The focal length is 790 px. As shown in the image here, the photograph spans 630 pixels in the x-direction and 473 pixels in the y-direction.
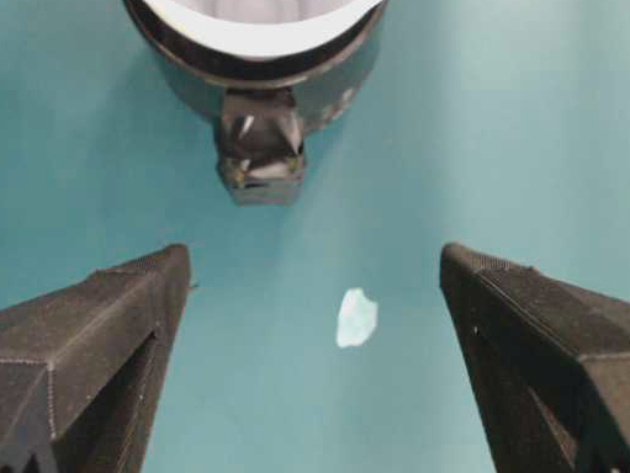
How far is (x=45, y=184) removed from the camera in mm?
246

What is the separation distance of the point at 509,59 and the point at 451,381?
4.12 inches

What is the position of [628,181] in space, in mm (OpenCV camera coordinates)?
(100, -17, 248)

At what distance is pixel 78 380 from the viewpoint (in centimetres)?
10.6

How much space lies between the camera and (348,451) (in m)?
0.236

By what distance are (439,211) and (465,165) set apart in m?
0.017

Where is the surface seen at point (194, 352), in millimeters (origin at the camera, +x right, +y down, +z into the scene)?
(-37, 35, 240)

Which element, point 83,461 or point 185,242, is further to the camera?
point 185,242

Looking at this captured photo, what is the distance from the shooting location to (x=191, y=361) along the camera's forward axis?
0.786 feet

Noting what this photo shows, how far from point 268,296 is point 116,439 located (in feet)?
0.377

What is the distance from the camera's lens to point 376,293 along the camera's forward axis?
0.243m

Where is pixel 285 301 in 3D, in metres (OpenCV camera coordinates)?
(-0.009, 0.020, 0.242)

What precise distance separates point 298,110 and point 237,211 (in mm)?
46

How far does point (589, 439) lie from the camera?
0.307 ft

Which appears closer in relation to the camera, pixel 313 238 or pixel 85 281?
pixel 85 281

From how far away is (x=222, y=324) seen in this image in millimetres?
241

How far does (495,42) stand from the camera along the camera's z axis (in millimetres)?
253

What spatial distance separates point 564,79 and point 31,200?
6.84 inches

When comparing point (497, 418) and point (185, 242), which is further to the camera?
point (185, 242)

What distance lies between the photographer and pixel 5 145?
248 mm

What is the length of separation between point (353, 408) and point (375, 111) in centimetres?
9.3
